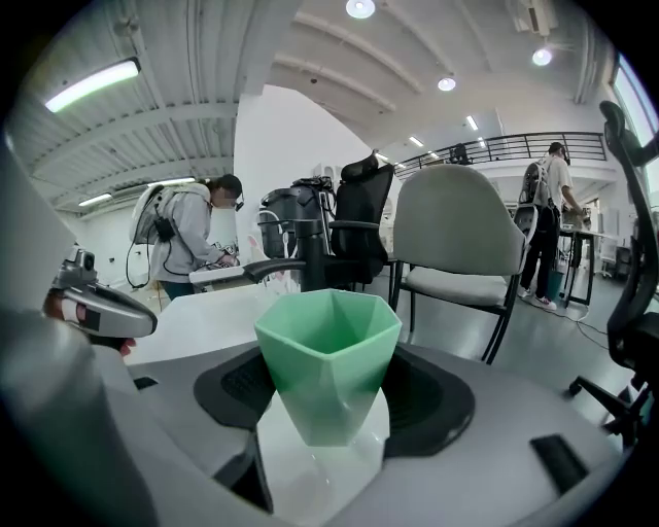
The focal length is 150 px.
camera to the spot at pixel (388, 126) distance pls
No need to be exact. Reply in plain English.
The depth is 4.4 metres.
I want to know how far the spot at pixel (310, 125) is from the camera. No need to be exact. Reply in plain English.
Around 2.2 metres.
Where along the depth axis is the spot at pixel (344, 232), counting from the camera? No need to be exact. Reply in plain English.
1.0 metres from the camera.
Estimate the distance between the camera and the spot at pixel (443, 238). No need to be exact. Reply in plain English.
Looks like 0.3 metres.
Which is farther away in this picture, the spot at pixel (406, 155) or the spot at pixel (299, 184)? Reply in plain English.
The more distant is the spot at pixel (406, 155).
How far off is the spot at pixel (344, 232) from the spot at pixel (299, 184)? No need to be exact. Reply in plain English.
About 0.6 metres.
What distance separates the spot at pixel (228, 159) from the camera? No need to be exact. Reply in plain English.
About 2.7 metres.
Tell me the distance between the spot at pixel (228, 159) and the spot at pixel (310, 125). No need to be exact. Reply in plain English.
roughly 1.9 metres
